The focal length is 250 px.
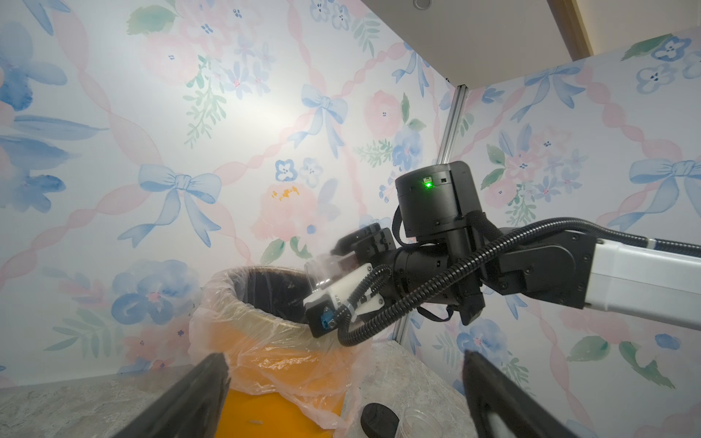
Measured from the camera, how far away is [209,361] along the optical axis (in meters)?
0.085

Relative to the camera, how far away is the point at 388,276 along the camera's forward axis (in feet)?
0.832

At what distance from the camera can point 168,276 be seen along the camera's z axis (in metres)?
0.524

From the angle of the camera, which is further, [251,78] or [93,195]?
[251,78]

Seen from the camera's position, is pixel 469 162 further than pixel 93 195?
Yes

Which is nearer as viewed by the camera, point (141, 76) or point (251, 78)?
point (141, 76)

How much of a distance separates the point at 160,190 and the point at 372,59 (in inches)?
25.72

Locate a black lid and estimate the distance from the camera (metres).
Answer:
(378, 418), 0.529 metres

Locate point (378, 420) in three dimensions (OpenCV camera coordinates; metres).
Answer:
(0.071, 0.398, 0.526)

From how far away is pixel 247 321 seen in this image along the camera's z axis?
27.7 cm

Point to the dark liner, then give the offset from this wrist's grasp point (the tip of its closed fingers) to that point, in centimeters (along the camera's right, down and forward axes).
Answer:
[275,294], offset (-13.8, 7.9, 38.2)

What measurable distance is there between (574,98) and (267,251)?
0.923 m

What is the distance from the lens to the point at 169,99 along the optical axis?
1.607 ft

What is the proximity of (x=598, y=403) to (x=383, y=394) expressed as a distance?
0.480m

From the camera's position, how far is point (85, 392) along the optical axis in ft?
1.377

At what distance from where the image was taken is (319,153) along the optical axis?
2.251 feet

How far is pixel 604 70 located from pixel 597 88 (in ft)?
0.149

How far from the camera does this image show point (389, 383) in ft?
2.206

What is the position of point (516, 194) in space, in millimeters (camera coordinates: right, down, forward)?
(525, -83, 751)
